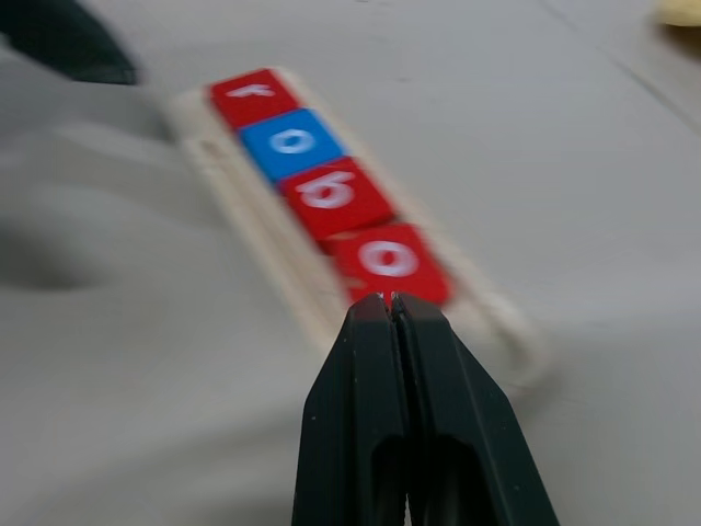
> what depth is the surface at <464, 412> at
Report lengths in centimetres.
Depth: 6.2 centimetres.
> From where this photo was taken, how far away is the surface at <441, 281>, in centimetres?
Looks like 12.5 centimetres.
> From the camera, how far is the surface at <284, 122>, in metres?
0.157 metres or so.
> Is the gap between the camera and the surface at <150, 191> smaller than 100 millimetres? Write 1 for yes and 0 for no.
0
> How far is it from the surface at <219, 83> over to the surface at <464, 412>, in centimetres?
Just about 15.5 centimetres.
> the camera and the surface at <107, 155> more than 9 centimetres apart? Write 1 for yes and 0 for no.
1
